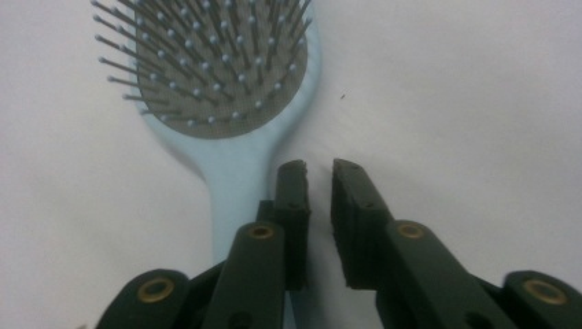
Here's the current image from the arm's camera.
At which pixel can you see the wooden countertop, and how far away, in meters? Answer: Wooden countertop not visible.
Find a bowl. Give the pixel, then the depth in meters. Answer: No bowl in this image.
